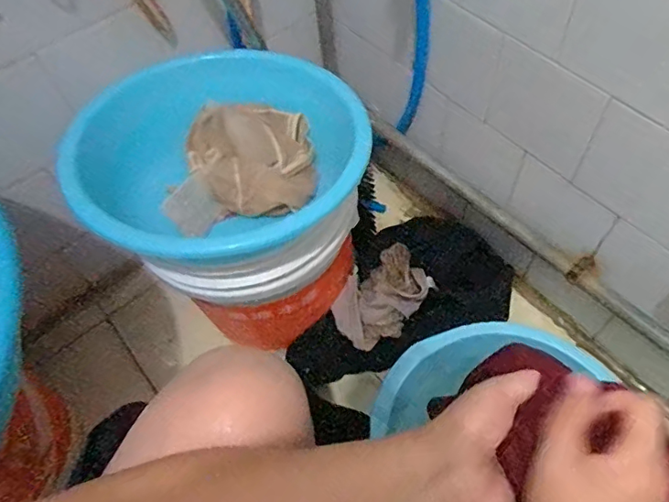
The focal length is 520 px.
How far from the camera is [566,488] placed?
0.30m

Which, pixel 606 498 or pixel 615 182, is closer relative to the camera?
pixel 606 498

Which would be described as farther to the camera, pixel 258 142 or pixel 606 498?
pixel 258 142

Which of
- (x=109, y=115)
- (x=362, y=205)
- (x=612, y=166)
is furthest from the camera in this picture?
(x=362, y=205)

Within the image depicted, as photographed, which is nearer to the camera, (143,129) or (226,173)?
(226,173)

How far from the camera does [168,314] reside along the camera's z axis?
1.04 metres

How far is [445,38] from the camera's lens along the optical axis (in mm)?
705

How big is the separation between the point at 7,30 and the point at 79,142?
0.15m

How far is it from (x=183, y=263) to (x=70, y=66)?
347mm

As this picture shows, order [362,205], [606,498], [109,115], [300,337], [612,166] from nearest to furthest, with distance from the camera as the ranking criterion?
[606,498] < [612,166] < [109,115] < [300,337] < [362,205]

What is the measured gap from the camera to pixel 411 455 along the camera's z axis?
33.0cm

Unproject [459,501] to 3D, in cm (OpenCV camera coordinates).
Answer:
(7.8, 15.6, 32.0)

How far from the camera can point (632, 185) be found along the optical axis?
0.60m

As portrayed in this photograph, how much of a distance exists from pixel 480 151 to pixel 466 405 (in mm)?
535

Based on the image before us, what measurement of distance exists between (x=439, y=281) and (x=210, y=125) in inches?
18.11

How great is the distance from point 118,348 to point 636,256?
912mm

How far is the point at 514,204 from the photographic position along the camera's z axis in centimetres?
78.3

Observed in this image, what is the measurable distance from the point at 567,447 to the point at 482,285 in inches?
23.98

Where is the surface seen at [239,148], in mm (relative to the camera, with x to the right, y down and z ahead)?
(-123, -132, 680)

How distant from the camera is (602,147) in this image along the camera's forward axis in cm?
59.6

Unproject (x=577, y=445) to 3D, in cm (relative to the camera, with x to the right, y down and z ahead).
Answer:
(14.3, 11.5, 29.9)

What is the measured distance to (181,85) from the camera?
2.362 feet

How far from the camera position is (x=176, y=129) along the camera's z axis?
741 mm
